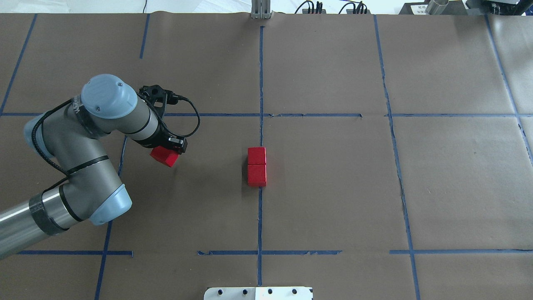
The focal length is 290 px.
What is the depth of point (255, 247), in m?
0.759
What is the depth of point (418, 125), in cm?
89.0
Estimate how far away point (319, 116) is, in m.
0.898
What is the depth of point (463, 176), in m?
0.830
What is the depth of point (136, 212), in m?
0.789
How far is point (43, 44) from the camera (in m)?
0.984
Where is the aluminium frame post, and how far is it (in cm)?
(260, 9), 99.2 cm
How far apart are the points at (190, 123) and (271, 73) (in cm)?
30.5
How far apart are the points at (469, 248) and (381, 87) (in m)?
0.517
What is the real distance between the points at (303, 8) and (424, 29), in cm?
46.1
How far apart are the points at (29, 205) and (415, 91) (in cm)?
101.7
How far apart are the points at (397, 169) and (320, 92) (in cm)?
32.8
